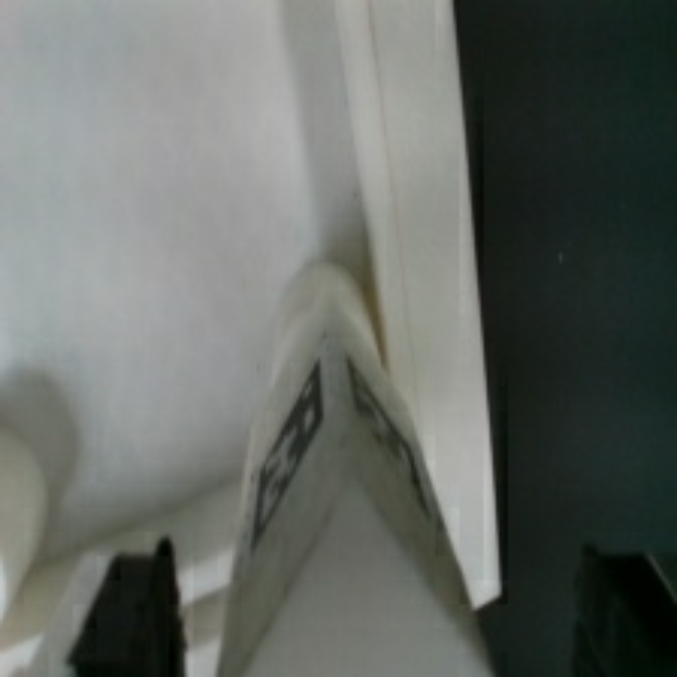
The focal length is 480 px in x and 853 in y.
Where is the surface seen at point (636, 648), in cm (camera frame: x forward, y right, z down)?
(7.3, 4.5, 2.7)

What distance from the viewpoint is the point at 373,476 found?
0.258 feet

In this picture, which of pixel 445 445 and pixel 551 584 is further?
pixel 551 584

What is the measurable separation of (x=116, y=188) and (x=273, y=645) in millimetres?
108

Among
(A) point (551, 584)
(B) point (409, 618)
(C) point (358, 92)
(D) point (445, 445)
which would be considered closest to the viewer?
(B) point (409, 618)

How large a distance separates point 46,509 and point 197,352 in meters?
0.060

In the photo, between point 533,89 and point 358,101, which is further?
point 533,89

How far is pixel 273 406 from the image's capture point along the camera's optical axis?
126 mm

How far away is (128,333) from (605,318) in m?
0.166

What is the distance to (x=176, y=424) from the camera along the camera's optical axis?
16.3 cm

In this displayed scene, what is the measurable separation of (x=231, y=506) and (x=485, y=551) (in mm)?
84

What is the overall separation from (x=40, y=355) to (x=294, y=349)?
86mm

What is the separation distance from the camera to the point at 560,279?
169 millimetres

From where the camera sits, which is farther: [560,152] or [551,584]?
[551,584]

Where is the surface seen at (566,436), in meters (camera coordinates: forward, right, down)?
(0.182, 0.085, 0.022)

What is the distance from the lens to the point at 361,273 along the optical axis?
0.522 feet

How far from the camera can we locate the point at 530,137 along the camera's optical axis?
0.520 ft

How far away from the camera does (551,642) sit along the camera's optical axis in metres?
0.201

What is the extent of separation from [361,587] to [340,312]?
6.1 cm

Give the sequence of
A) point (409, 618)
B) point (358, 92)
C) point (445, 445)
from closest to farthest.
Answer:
point (409, 618) < point (358, 92) < point (445, 445)

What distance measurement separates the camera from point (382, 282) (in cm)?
13.4

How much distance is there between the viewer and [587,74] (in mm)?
157

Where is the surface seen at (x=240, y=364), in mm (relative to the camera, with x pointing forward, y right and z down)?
(161, -35, 6)
